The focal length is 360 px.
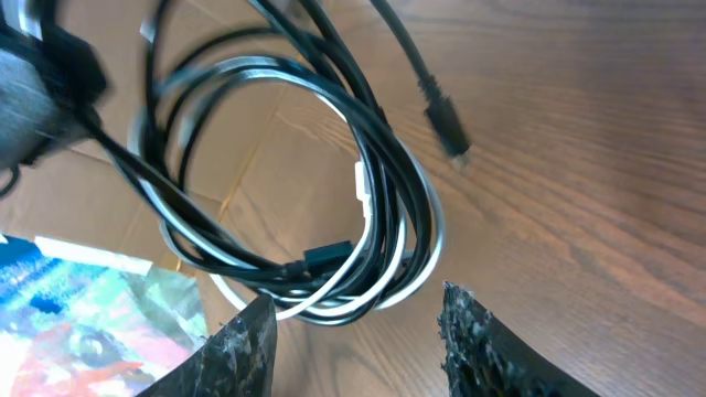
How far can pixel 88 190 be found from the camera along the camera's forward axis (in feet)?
2.535

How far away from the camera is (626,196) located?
248mm

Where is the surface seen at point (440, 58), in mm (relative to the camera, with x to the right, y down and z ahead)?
(117, -177, 458)

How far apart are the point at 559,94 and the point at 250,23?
70.5 centimetres

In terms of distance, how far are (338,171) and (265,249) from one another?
0.216 metres

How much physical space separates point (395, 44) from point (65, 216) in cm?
77.4

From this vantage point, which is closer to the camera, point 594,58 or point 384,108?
point 594,58

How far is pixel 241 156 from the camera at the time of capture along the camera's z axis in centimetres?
89.2

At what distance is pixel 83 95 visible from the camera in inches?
4.10

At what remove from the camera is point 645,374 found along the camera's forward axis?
0.208m

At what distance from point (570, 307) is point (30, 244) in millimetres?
985

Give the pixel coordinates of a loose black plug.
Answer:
(448,126)

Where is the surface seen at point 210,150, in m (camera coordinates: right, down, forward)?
(-0.333, -0.110, 0.854)

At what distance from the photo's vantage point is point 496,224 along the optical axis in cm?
31.6

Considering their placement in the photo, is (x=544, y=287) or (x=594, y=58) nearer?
(x=544, y=287)

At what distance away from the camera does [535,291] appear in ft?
0.889

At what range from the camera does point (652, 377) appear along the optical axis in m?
0.206

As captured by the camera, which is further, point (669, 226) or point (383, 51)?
point (383, 51)
